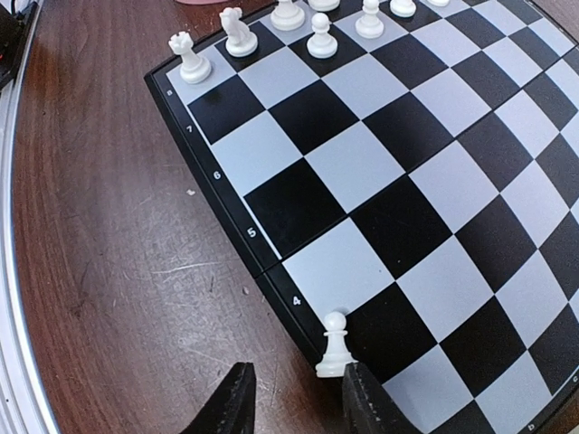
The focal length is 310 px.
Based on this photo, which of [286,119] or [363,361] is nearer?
[363,361]

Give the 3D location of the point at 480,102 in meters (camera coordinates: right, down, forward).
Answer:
(0.094, -0.057, 0.129)

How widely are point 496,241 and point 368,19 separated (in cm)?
12.7

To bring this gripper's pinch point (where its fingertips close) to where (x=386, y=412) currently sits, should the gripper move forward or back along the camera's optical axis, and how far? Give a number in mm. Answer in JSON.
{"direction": "back", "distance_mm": 30}

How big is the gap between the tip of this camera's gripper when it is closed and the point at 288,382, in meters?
0.036

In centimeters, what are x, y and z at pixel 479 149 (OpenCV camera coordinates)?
(8.6, -3.0, 12.2)

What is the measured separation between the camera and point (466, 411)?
0.094 meters

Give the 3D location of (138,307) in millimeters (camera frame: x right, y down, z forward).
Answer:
(-79, 48, 139)

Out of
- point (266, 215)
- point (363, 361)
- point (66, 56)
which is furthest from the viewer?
point (66, 56)

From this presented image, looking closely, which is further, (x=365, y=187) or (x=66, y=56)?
(x=66, y=56)

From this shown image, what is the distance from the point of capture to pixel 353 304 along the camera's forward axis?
11.3 centimetres

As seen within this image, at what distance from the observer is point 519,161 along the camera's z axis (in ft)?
0.388

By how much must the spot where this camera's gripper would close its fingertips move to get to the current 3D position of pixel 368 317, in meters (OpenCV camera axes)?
(0.027, -0.015, 0.019)

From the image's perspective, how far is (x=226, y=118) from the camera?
0.467 feet

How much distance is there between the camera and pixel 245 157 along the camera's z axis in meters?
0.135

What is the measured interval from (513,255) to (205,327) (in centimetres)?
14.2

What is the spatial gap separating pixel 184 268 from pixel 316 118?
9.5cm

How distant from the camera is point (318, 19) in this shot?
0.412ft

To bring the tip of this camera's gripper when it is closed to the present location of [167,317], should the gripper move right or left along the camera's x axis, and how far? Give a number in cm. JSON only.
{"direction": "left", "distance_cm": 6.3}

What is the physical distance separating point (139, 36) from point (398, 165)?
220 mm

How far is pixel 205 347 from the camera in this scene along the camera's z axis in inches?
5.12

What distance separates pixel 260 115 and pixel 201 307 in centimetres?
9.5

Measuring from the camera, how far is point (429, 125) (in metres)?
0.128

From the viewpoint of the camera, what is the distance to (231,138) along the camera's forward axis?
0.139 meters

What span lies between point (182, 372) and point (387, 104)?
0.527 ft

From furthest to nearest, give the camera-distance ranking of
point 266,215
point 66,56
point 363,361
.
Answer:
point 66,56 → point 266,215 → point 363,361
